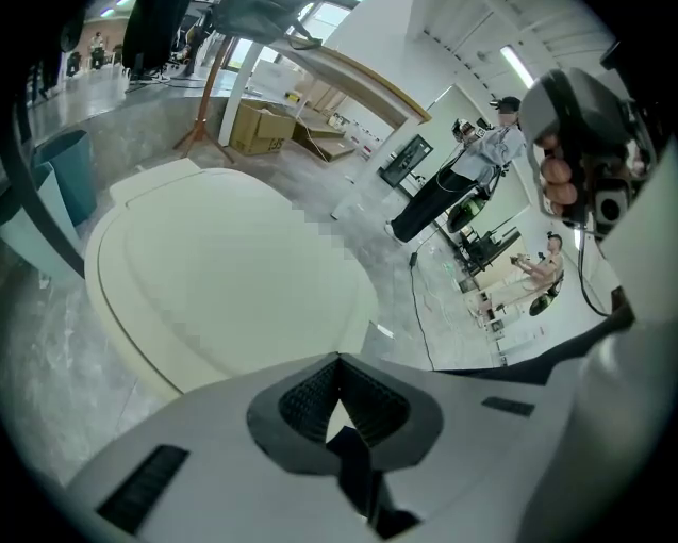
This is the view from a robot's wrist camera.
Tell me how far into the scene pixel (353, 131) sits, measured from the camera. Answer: 251.3 centimeters
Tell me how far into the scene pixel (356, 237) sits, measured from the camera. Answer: 105.2 centimeters
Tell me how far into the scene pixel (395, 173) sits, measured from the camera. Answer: 263.5 centimeters
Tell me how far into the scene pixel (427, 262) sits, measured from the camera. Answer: 170.9 centimeters
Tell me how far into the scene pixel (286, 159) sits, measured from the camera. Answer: 110.9 centimeters
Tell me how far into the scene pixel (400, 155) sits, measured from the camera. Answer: 240.1 centimeters
